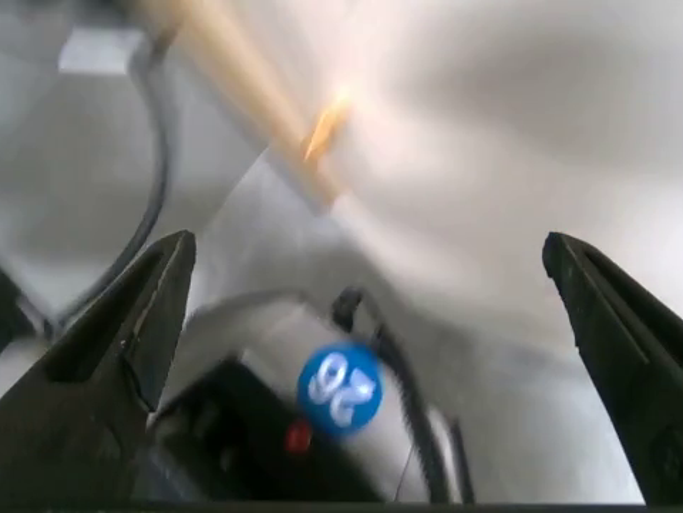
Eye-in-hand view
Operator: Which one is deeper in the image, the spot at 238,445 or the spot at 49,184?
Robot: The spot at 49,184 lies farther out.
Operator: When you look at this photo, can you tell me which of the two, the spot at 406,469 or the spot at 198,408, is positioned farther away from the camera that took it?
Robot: That would be the spot at 198,408.
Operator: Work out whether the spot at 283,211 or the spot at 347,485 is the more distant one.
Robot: The spot at 283,211 is farther.
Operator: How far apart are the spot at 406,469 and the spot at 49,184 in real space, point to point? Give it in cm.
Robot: Approximately 59.6 cm.
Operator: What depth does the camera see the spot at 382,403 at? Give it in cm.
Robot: Roughly 49.5 cm from the viewpoint.
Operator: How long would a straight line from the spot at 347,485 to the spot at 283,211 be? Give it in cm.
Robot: ~52.6 cm
